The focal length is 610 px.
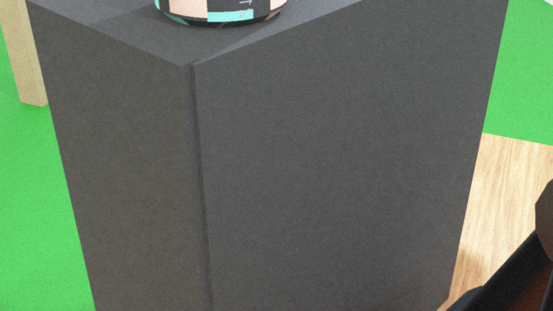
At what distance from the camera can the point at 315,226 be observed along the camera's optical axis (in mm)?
478

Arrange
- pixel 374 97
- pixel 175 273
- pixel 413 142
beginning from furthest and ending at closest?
1. pixel 413 142
2. pixel 374 97
3. pixel 175 273

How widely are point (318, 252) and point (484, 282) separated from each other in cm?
43.2

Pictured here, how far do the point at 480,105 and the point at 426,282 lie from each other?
22.1 cm

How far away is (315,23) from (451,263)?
1.581ft

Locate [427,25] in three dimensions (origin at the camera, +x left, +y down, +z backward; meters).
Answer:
(-0.122, -0.105, -0.492)

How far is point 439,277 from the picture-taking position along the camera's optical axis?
75.1 centimetres

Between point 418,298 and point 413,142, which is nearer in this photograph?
point 413,142

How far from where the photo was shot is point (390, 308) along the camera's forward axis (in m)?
0.67

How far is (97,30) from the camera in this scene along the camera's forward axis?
1.193 feet

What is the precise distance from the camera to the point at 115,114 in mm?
390

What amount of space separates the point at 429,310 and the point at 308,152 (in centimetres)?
42.8

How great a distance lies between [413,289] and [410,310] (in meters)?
0.03

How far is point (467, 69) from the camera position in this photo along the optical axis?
58.3 cm

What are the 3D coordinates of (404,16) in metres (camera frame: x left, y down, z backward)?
(-0.097, -0.105, -0.461)

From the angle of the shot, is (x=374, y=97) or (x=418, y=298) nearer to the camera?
(x=374, y=97)

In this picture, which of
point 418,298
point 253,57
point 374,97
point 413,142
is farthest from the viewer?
point 418,298

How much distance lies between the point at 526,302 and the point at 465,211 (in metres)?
0.28

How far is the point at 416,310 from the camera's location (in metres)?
0.73

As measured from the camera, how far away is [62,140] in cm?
46.7

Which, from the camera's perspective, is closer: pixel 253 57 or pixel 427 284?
pixel 253 57

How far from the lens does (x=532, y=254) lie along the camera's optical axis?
17.60 inches

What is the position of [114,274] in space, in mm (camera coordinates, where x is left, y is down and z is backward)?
(134, 99, -503)
